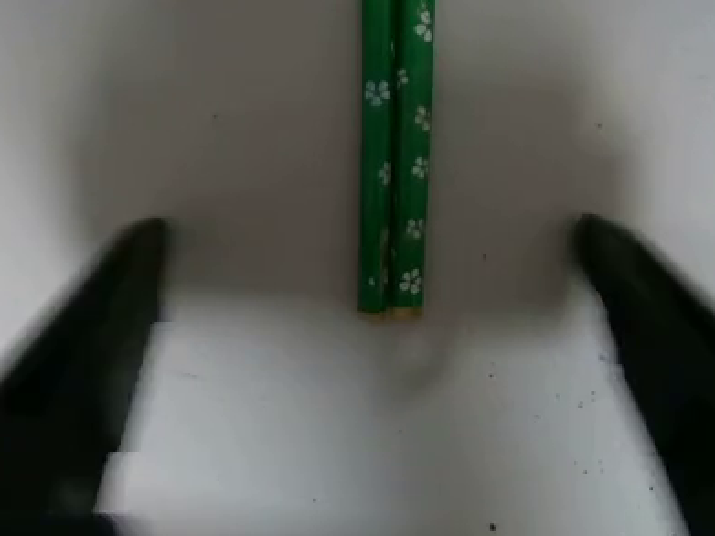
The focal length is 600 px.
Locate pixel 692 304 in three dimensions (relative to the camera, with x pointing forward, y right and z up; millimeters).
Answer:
(97, 53, -6)

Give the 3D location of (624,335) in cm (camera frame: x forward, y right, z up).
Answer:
(10.7, 4.7, -1.2)

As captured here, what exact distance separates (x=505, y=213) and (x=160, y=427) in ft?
0.295

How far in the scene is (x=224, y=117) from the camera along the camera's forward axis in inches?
4.75

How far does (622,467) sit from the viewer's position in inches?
5.50

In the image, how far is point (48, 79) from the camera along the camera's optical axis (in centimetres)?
11.8

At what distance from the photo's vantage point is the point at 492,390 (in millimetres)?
134

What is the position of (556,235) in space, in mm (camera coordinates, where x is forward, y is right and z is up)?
(125, 41, 7)

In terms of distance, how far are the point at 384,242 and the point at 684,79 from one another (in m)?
0.065

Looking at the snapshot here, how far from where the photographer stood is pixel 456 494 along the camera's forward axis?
0.140 meters

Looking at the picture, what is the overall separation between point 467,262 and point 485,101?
0.033 m

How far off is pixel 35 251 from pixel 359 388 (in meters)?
0.077

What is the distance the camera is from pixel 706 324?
9.4cm

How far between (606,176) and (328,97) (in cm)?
5.8

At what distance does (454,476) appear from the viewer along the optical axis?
0.139m

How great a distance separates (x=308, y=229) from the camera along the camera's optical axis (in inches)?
4.99

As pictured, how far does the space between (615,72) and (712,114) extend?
0.84 inches

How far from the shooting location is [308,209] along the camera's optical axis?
126 mm
